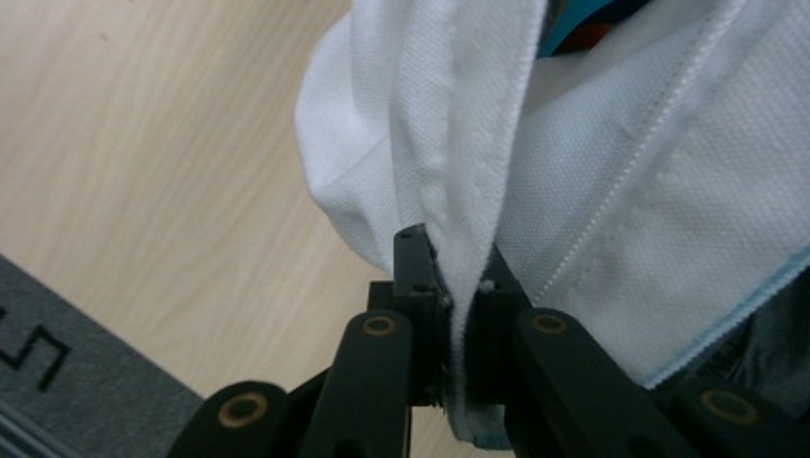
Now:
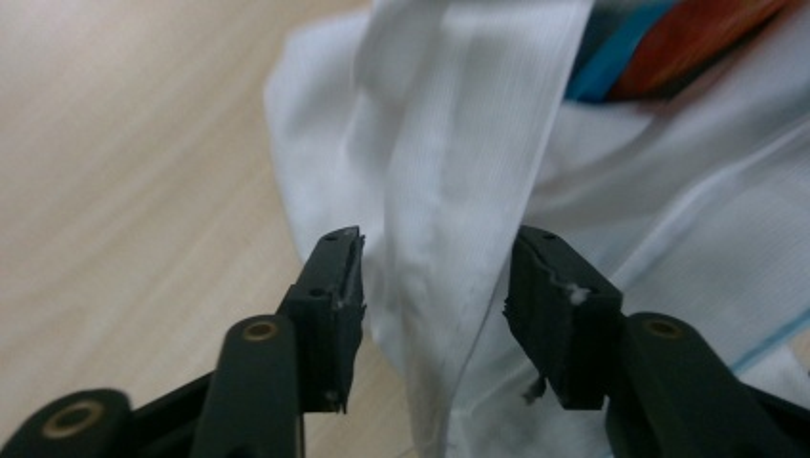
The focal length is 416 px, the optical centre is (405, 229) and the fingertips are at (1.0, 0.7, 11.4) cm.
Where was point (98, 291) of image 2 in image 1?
[240, 246]
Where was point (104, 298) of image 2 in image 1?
[245, 250]
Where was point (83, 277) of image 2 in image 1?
[229, 239]
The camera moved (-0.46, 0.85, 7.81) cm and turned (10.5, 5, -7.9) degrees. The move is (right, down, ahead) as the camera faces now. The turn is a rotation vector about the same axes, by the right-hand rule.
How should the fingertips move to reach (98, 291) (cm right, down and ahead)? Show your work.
Match in image 1: (240, 246)
Lens distortion: small
Without the rotation = (240, 246) rotated by (-10.5, -5, 7.9) degrees = (186, 299)
Disparity in x = 186 − 98 = 88 px
Pixels from centre = 186 − 405 = -219 px
Depth = (focal length × move right − pixels from centre × move ahead) / disparity = (416 × (-0.46) − (-219) × 7.81) / 88 = (-191.36 − (-1710.39)) / 88 = 1519.03 / 88 = 17.3 cm
Right of the camera = (x − centre x) × depth / focal length = (98 − 405) × 17.3 / 416 = -12.8 cm
Down from the camera = (y − centre y) × depth / focal length = (291 − 229) × 17.3 / 416 = 2.6 cm
From the fingertips = (right, down, depth) − fingertips = (-12.8, 2.6, 17.3) − (1.0, 0.7, 11.4) = (-13.8, 1.9, 5.9) cm
Would closing now pinch that exact spot? no
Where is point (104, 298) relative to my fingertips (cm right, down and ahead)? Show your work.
Match in image 1: (245, 250)
Lens distortion: small
Without the rotation = (245, 250) rotated by (-10.5, -5, 7.9) degrees = (191, 304)
Disparity in x = 191 − 104 = 87 px
Pixels from centre = 191 − 405 = -214 px
Depth = (focal length × move right − pixels from centre × move ahead) / disparity = (416 × (-0.46) − (-214) × 7.81) / 87 = (-191.36 − (-1671.34)) / 87 = 1479.98 / 87 = 17.0 cm
Right of the camera ≈ -12.5 cm
Down from the camera ≈ 2.9 cm
From the fingertips = (right, down, depth) − fingertips = (-12.5, 2.9, 17.0) − (1.0, 0.7, 11.4) = (-13.5, 2.2, 5.6) cm
Would closing now pinch that exact spot? no
